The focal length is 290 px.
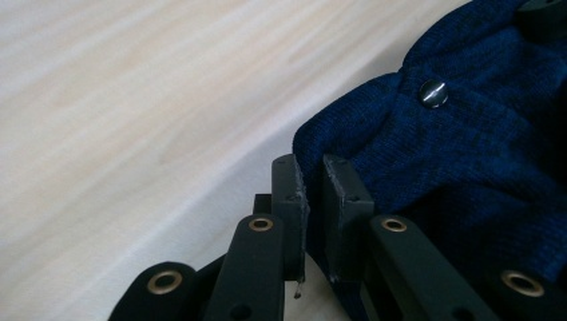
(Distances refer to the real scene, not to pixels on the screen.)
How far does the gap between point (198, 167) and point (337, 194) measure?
0.096m

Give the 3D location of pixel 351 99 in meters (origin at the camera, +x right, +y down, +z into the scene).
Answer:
(0.023, -0.021, 0.098)

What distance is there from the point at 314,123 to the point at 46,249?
0.136 metres

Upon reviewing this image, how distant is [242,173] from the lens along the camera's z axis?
0.505 feet

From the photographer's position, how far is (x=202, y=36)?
194 mm

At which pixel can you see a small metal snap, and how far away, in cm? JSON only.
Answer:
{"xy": [432, 94], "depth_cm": 11.4}

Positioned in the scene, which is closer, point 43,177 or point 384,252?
point 384,252

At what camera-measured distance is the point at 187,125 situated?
16.4 cm

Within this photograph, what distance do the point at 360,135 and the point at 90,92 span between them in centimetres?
15.9

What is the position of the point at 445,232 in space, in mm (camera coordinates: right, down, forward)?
(52, 23, 92)

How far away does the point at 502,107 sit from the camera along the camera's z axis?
114 millimetres

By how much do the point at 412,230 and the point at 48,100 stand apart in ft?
0.650

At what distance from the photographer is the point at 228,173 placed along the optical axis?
0.503 feet

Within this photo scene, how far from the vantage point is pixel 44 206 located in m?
0.140

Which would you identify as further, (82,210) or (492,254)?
(82,210)

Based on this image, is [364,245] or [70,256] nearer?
[364,245]

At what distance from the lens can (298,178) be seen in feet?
0.291

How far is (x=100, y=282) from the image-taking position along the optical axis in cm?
12.8
